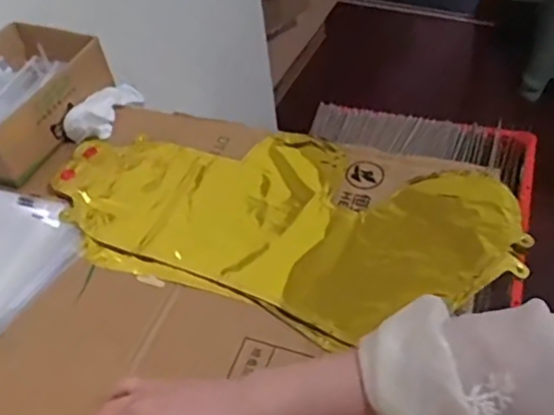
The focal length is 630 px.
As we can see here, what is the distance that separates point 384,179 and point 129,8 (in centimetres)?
95.7

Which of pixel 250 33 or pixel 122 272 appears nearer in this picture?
pixel 122 272

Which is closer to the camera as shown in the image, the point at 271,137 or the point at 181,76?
the point at 271,137

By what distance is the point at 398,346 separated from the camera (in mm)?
402

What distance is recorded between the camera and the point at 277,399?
1.348 ft

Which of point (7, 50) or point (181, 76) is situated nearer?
point (7, 50)

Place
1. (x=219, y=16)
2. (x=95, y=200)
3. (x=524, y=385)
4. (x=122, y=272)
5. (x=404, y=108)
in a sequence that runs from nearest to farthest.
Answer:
(x=524, y=385) < (x=122, y=272) < (x=95, y=200) < (x=219, y=16) < (x=404, y=108)

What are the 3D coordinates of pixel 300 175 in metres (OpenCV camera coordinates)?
(0.024, -0.032, 0.617)

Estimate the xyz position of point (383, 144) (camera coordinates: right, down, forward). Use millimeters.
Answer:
(180, -107, 1046)

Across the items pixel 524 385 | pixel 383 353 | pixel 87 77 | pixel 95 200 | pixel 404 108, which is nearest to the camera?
pixel 524 385

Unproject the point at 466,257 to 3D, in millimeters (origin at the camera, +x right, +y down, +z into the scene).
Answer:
(168, 45, 547)

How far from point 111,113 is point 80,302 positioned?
9.67 inches

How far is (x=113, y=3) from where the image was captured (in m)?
1.355

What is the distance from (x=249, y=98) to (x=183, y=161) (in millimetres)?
929

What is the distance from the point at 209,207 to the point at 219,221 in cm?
2.2

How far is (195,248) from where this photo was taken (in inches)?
22.72

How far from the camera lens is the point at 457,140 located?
3.374 ft

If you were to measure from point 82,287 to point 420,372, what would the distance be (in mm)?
318

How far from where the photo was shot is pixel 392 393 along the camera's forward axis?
1.280 ft

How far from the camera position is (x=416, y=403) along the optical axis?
38.8 centimetres

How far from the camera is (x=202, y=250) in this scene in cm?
57.5

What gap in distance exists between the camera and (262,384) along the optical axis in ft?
1.384

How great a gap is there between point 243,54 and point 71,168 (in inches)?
35.46
